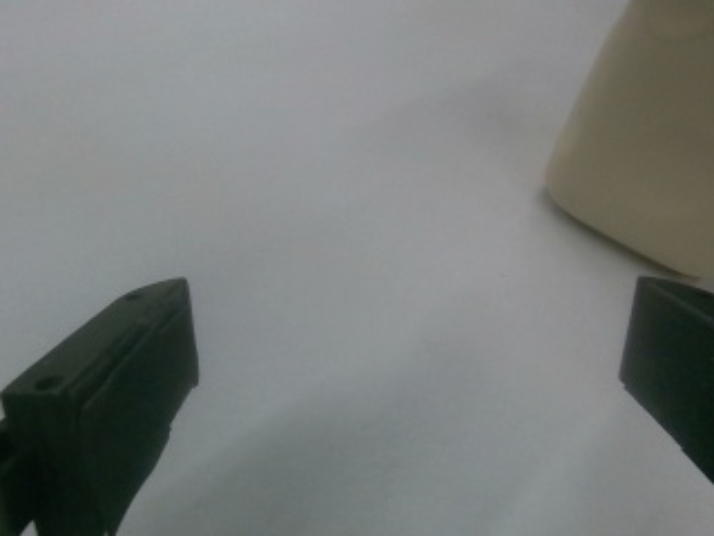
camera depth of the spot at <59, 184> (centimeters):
18
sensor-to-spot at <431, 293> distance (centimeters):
17
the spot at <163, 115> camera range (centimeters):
22
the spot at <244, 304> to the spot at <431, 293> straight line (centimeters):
6
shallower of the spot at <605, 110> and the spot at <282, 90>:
spot at <605, 110>
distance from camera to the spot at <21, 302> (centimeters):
15
